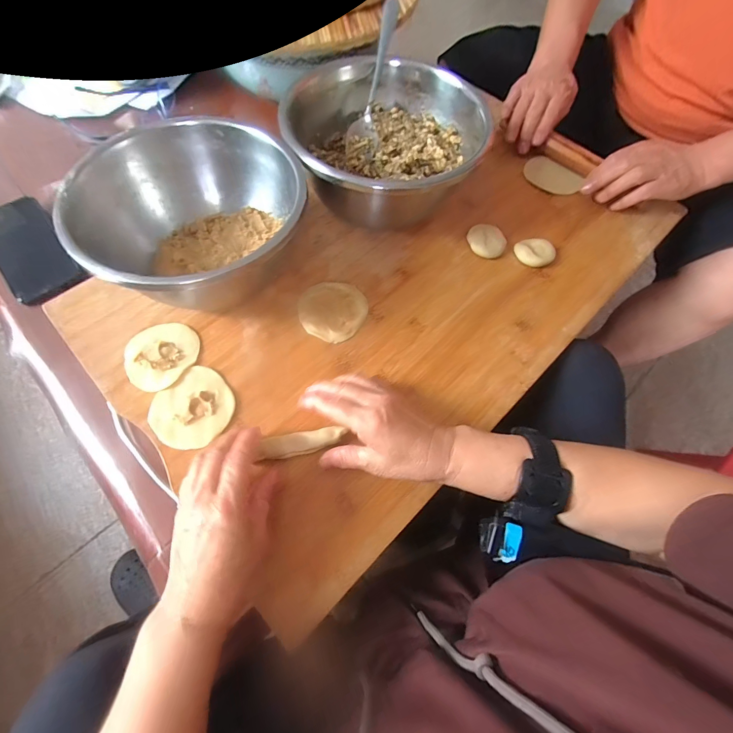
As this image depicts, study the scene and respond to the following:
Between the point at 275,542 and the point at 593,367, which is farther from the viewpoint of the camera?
the point at 593,367

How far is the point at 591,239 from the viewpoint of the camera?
474mm

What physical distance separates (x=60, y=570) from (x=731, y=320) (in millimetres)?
1227

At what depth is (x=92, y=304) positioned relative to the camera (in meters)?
0.405

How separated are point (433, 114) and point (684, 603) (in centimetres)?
57.5

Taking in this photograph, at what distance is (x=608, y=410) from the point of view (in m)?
0.408

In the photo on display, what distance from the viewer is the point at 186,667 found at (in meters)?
0.228

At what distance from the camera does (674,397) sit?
893mm

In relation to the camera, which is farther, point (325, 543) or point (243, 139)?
point (243, 139)

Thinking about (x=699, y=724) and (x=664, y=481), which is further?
(x=664, y=481)

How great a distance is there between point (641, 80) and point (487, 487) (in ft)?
2.419

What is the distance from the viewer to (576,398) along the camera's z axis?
41.0 centimetres

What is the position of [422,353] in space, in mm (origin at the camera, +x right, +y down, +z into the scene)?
(63, -15, 401)

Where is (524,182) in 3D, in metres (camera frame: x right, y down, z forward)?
(0.230, -0.268, 0.516)

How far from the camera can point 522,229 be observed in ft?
1.572

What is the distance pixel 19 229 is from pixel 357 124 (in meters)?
0.455

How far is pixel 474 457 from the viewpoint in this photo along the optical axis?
0.943ft

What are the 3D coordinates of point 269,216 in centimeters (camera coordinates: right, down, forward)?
(-12.4, -19.3, 45.5)

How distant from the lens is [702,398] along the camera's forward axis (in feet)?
2.921

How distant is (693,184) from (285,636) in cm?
71.0

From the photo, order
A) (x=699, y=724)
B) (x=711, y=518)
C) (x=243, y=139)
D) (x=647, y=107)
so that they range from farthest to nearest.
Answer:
(x=647, y=107)
(x=243, y=139)
(x=711, y=518)
(x=699, y=724)

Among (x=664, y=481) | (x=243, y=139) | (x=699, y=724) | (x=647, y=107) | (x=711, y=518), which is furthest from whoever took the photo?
(x=647, y=107)

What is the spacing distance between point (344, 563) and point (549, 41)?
2.531ft
